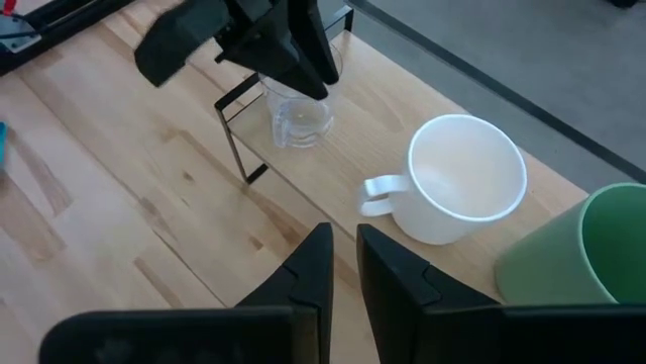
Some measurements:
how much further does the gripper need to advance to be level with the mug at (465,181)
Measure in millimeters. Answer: 162mm
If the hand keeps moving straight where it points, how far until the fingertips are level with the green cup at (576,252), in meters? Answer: 0.061m
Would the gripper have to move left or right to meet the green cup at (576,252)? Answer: right
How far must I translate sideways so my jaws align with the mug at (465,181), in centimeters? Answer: right: 10.9cm
